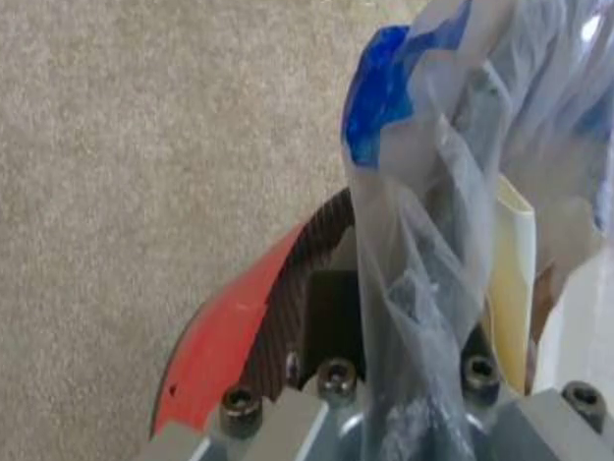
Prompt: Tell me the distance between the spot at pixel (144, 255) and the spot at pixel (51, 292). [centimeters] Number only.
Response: 7.5

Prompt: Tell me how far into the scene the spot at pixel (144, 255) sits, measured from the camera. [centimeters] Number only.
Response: 42.8

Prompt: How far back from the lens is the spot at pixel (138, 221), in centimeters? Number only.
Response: 43.4

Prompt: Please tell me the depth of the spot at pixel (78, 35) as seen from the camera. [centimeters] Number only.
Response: 46.1

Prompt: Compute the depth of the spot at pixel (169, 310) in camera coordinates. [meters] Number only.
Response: 0.424

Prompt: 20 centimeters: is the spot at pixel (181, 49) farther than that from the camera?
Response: Yes.

